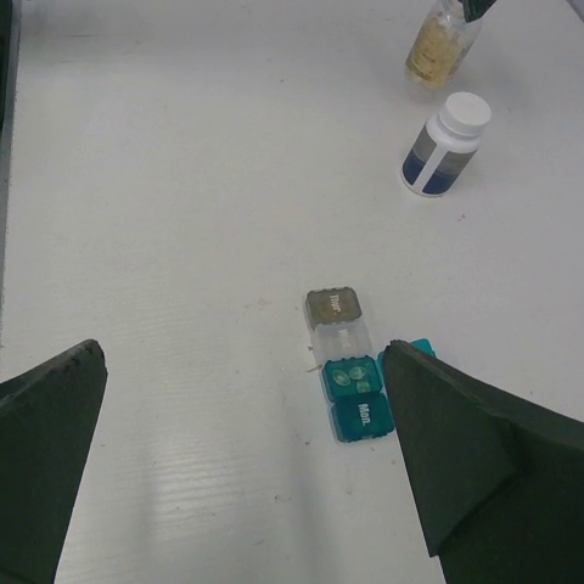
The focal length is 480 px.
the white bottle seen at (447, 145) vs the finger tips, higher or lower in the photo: Higher.
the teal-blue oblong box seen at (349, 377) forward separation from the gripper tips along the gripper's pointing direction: 3.5 in.
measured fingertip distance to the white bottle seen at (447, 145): 13.1 in.
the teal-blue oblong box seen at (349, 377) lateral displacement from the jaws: Right by 2.9 in.
